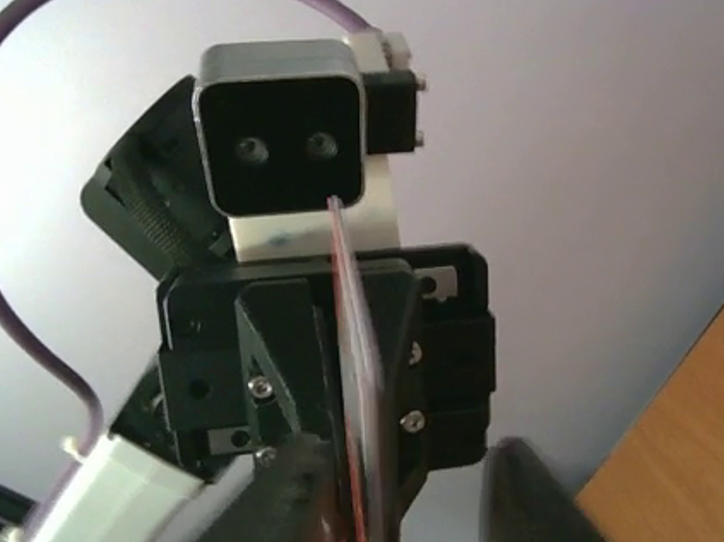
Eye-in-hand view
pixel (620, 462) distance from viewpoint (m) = 0.65
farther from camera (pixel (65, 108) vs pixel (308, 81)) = pixel (65, 108)
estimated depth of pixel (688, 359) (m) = 0.64
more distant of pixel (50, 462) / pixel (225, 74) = pixel (50, 462)
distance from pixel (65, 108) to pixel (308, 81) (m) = 0.53
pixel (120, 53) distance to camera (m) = 0.61
